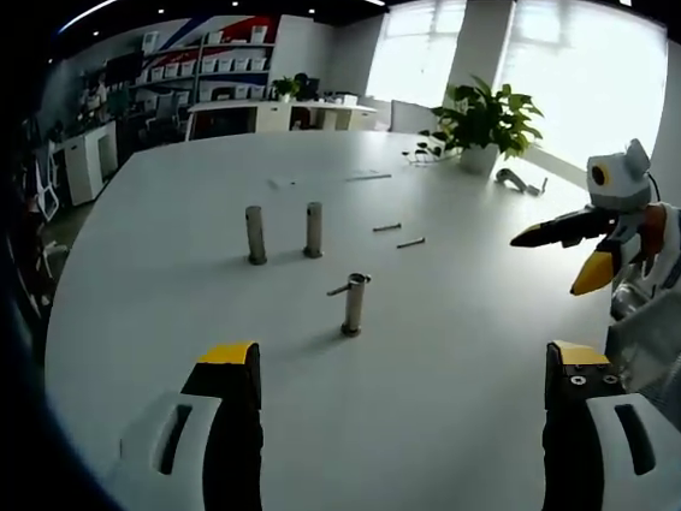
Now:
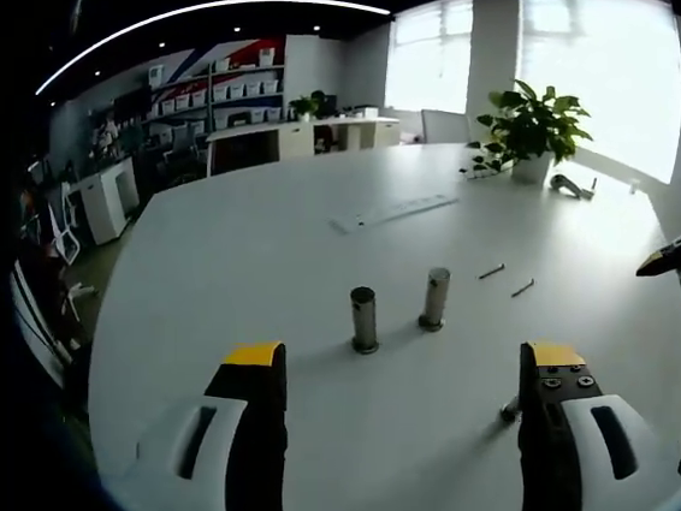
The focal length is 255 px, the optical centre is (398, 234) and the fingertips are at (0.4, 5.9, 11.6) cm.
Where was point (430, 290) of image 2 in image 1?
[308, 220]
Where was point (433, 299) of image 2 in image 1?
[312, 230]
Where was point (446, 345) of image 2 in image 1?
[321, 270]
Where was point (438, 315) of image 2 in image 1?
[317, 244]
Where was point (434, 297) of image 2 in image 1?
[313, 228]
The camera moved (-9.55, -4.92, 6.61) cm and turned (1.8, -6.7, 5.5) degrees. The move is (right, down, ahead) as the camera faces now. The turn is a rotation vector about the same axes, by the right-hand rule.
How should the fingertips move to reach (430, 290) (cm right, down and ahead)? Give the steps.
In image 1: (308, 220)
Lens distortion: small
Corrected for the turn = (308, 220) rotated by (-1.8, 6.7, -5.5) degrees = (340, 235)
Parallax in x = 340 − 430 = -90 px
Pixels from centre = 340 − 398 = -58 px
Depth = (focal length × move right − pixels from centre × move ahead) / parallax = (255 × (-9.55) − (-58) × 6.61) / (-90) = (-2435.25 − (-383.38)) / (-90) = -2051.87 / (-90) = 22.8 cm
Right of the camera ≈ 2.9 cm
Down from the camera ≈ 5.2 cm
From the fingertips = (right, down, depth) − fingertips = (2.9, 5.2, 22.8) − (0.4, 5.9, 11.6) = (2.5, -0.7, 11.2) cm
Between the fingers? no
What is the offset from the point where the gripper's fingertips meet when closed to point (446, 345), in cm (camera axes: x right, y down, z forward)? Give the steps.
In image 1: (321, 270)
Lens distortion: too large to triangulate
Depth ≈ 22.4 cm
Right of the camera ≈ 4.7 cm
Down from the camera ≈ 10.7 cm
From the fingertips = (right, down, depth) − fingertips = (4.7, 10.7, 22.4) − (0.4, 5.9, 11.6) = (4.3, 4.8, 10.8) cm
Between the fingers? no
